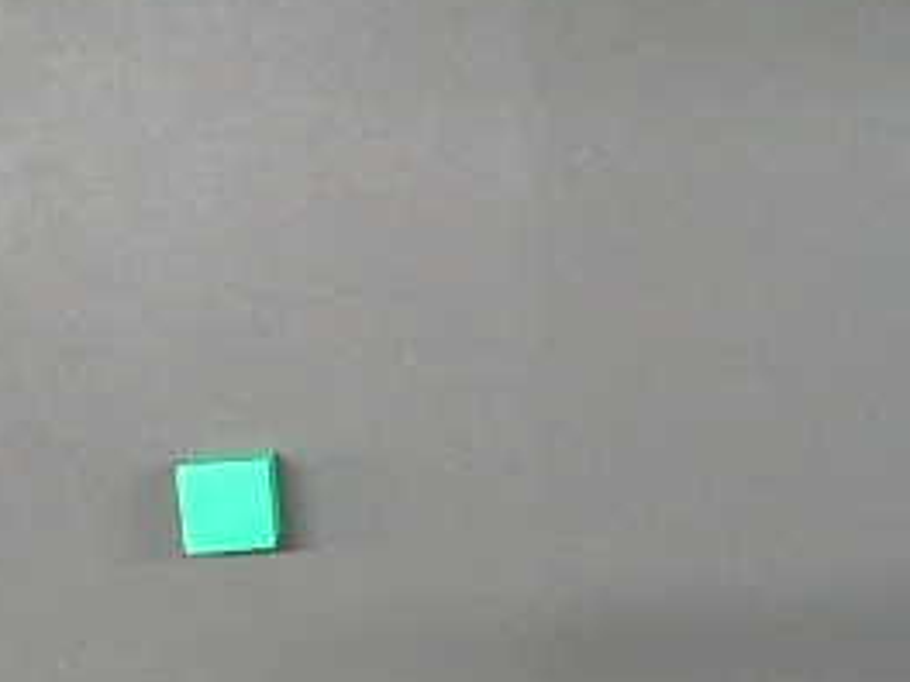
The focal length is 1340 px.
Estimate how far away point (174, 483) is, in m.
0.552
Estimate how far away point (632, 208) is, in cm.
53.1
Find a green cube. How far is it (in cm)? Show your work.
Location: (229, 494)
Edges: (225, 454), (232, 551)
Apparent size = √((232 - 225)² + (551 - 454)²) = 97 px
Physical size ≈ 3.8 cm
Depth = focal length · physical size / apparent size = 1340 · 3.8 / 97 = 52.5 cm
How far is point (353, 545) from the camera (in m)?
0.556
